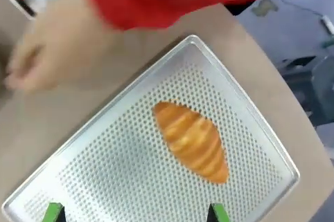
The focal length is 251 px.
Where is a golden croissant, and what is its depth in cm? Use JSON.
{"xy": [192, 141], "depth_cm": 32.1}
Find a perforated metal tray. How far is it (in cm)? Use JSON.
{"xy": [122, 196], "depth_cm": 36.7}
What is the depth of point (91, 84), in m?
0.36
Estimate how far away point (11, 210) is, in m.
0.36
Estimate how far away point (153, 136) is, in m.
0.37
